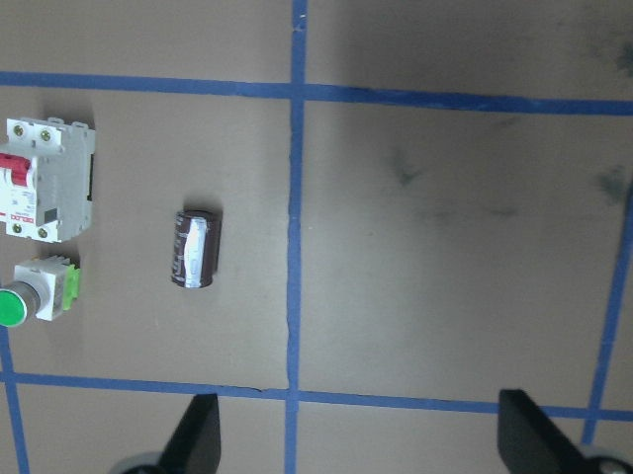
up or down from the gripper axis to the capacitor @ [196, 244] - Up.
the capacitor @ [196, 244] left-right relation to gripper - Left.
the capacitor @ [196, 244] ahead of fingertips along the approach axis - 0.16 m.
